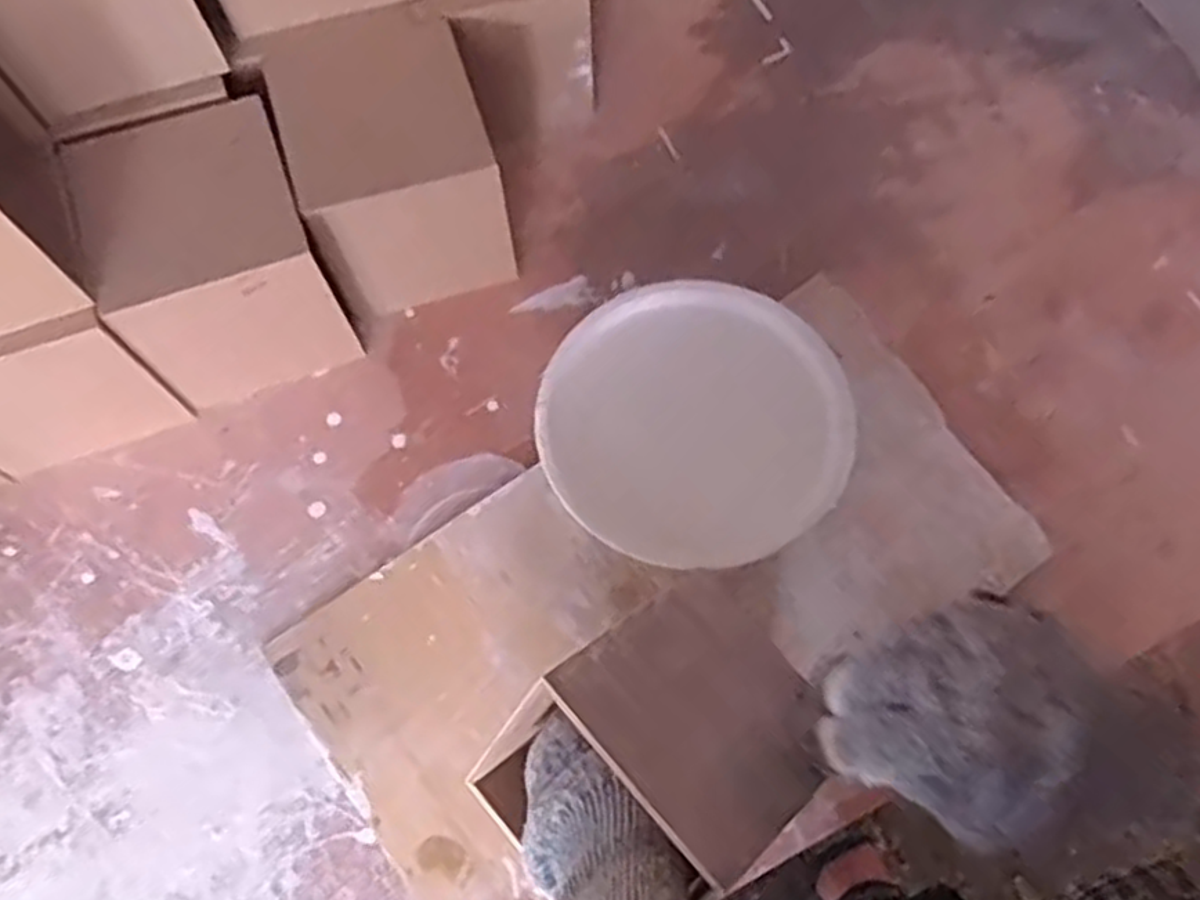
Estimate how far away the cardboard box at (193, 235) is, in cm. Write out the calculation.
Edge pixels: (146, 122), (254, 393)
Physical span ≈ 16.8 cm
Span in pixels = √((254 − 146)² + (393 − 122)²) = 292 px
Focal length ≈ 950 px
Distance = focal length × physical span / span in pixels = 950 × 16.8 / 292 = 54.7 cm
